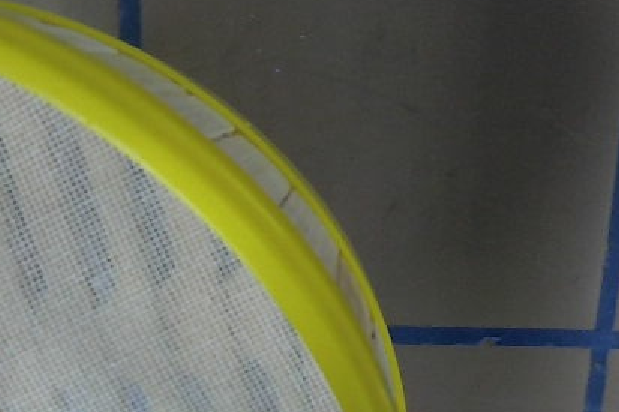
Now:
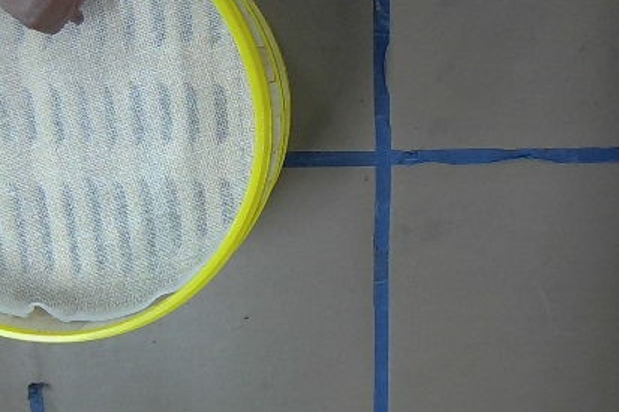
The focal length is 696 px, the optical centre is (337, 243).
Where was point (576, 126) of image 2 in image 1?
[386, 299]
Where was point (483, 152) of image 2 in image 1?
hidden
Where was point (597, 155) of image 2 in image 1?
[412, 334]
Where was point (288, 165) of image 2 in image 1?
hidden
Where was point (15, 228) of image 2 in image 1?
out of view
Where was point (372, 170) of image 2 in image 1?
hidden
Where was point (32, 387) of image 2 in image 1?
out of view
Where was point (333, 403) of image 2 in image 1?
out of view
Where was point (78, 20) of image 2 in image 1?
out of view
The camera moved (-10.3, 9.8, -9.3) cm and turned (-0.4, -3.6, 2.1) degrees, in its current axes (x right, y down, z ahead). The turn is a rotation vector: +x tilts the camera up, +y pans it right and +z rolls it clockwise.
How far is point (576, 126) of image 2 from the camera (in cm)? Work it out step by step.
Match in image 1: (386, 299)
Lens distortion: small
With the camera's turn undone = (386, 299) rotated by (0.4, 3.6, -2.1) degrees = (432, 292)
Parallax in y = 292 - 126 = 166 px
Pixels from centre = 292 - 243 = 49 px
Depth = (focal length × move down - pixels from centre × move ahead) / parallax = (696 × 9.8 - 49 × (-9.3)) / 166 = (6820.8 - (-455.7)) / 166 = 7276.5 / 166 = 43.8 cm
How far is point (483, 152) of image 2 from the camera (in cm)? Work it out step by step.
Match in image 1: hidden, so can't triangulate
Depth ≈ 44.1 cm
